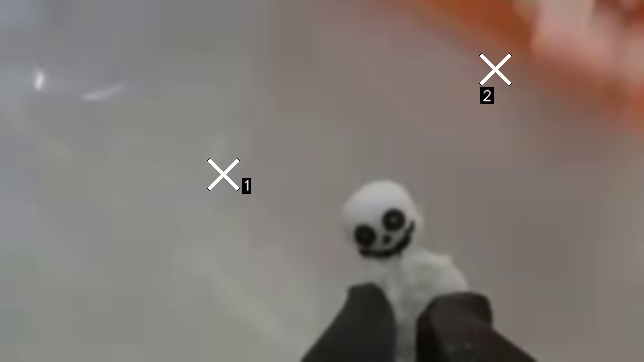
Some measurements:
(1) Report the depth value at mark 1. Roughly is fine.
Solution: 9 inches from the camera.
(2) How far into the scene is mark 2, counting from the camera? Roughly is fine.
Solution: About 8 inches.
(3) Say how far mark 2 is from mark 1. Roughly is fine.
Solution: Roughly 4 inches in a straight line.
